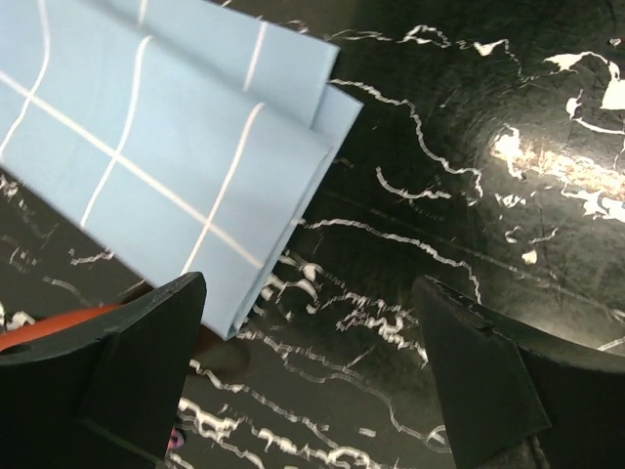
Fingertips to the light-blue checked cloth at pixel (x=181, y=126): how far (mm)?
~138 millimeters

